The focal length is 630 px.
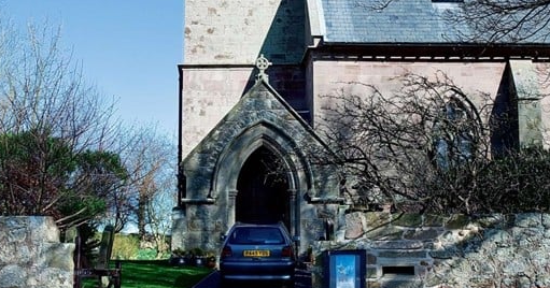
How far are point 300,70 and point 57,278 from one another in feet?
51.9

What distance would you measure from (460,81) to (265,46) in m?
6.78

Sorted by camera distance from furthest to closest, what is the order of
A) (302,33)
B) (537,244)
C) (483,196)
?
(302,33), (483,196), (537,244)

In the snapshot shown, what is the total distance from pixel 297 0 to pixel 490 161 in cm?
1349

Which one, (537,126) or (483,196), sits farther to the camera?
(537,126)

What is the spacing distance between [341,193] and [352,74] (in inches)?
157

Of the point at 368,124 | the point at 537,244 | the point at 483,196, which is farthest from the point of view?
the point at 368,124

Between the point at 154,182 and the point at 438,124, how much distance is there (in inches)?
1310

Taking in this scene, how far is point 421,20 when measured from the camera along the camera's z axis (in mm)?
19819

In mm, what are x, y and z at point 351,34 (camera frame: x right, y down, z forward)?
(2325, -3323, 19255)

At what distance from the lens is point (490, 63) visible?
19.5 meters

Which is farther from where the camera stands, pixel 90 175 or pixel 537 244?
pixel 90 175

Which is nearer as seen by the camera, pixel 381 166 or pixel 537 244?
pixel 537 244

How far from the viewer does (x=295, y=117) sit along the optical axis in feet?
57.3

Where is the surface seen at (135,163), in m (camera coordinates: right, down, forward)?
(-8.68, 1.24, 39.51)

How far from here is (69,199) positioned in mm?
13317

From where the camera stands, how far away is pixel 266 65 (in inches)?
703

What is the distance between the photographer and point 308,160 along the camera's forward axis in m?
16.9

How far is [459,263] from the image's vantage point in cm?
745

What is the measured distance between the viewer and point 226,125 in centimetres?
1760

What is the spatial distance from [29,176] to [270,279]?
16.7 feet

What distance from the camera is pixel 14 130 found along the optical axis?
1518cm

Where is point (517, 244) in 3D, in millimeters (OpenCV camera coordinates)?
(2867, 1191, 7423)
